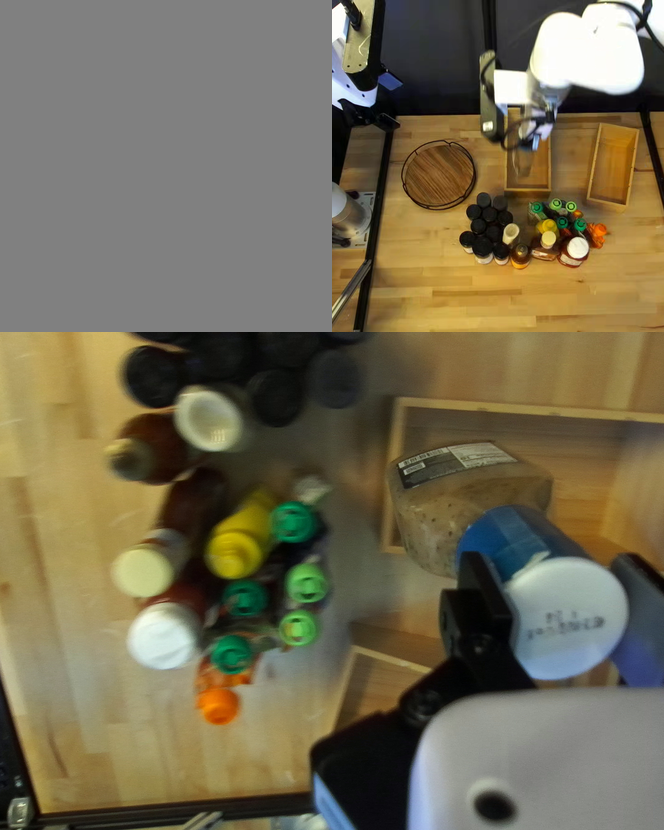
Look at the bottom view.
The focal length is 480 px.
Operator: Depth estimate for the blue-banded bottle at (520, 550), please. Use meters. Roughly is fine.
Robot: About 0.16 m
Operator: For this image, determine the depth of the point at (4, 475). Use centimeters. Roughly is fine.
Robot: About 50 cm
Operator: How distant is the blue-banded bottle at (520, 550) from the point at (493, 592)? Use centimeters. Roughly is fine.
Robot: About 3 cm
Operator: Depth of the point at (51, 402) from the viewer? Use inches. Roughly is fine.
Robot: About 19 in
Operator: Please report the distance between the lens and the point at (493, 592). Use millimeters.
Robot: About 139 mm
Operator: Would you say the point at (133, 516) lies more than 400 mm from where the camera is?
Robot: Yep
